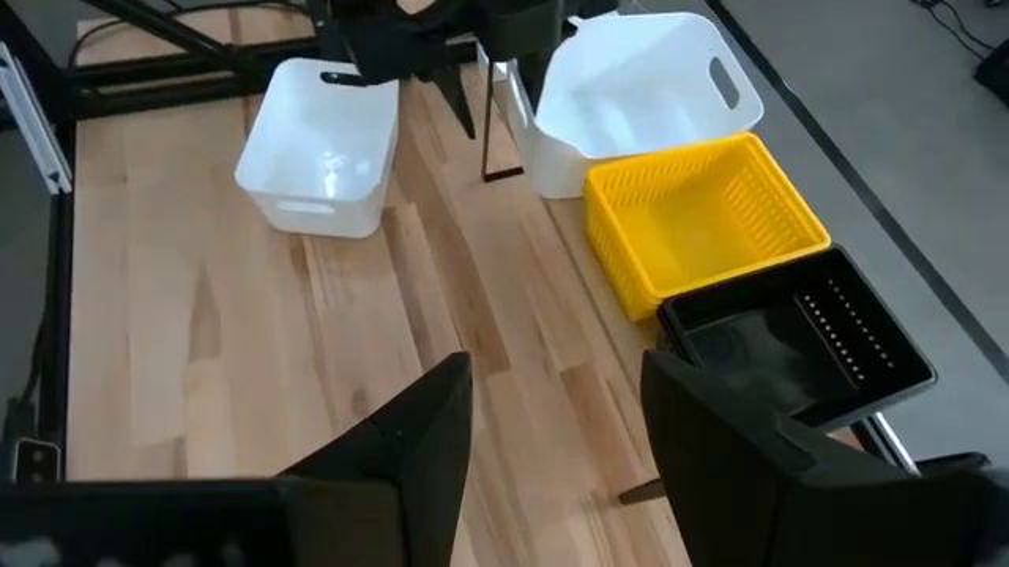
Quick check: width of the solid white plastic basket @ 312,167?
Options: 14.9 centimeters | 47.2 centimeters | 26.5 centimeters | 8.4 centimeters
14.9 centimeters
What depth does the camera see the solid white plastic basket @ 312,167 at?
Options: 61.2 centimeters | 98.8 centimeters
61.2 centimeters
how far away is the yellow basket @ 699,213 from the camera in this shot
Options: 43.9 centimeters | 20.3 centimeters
43.9 centimeters
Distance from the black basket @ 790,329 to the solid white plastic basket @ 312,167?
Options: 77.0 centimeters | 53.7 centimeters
53.7 centimeters
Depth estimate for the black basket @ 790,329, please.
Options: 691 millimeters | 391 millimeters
391 millimeters
